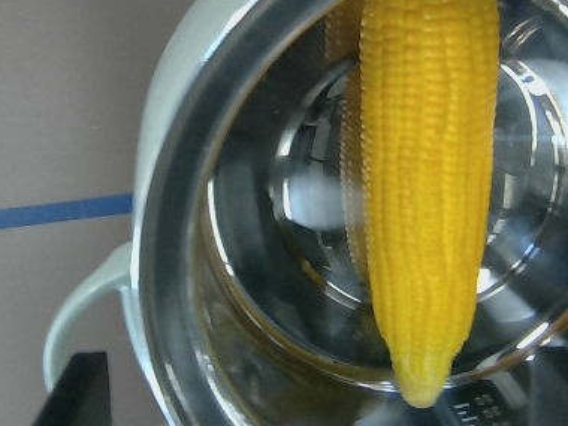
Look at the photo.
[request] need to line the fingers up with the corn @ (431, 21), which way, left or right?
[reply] right
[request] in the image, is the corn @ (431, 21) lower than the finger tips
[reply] no
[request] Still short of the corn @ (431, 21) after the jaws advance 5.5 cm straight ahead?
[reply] yes
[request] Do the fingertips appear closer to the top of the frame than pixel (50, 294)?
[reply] no
